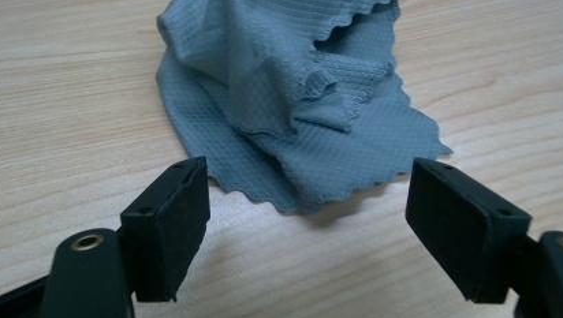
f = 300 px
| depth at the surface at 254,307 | 10 centimetres |
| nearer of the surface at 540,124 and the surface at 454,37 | the surface at 540,124 |
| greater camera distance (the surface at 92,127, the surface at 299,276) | the surface at 92,127 |
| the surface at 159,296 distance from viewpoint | 7 centimetres |
